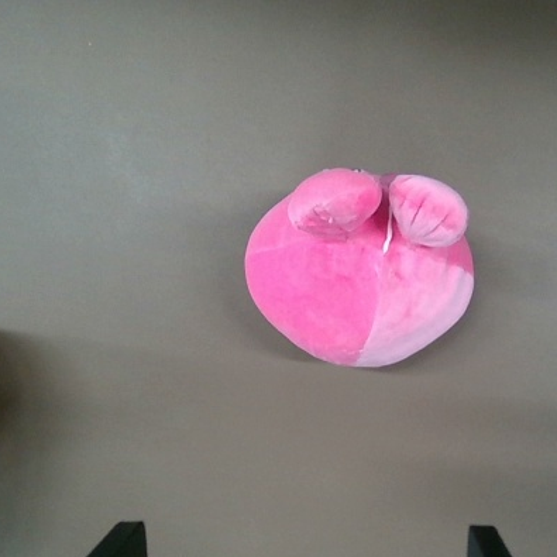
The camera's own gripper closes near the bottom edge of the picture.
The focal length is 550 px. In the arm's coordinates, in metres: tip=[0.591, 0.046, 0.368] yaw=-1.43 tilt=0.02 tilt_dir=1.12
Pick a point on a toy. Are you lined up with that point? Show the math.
Toy: pixel (360, 267)
Spot straight below the gripper: (341, 363)
Error right in the image ≈ 0.017 m
Error up in the image ≈ 0.087 m
Image right, in the arm's axes = (cos(yaw), sin(yaw)) = (cos(-1.43), sin(-1.43)) = (0.140, -0.990)
Image up, in the arm's axes = (-sin(yaw), cos(yaw)) = (0.990, 0.140)
Move = error right × image right + error up × image up = 0.017 × (0.140, -0.990) + 0.087 × (0.990, 0.140) = (0.089, -0.005) m
Target = tip + move = (0.591, 0.046) + (0.089, -0.005) = (0.680, 0.041) m
Length of the move = √(0.089² + (-0.005)²) = 0.089 m
Lined up (within 0.02 m)? 0.089 ≥ 0.02, so no
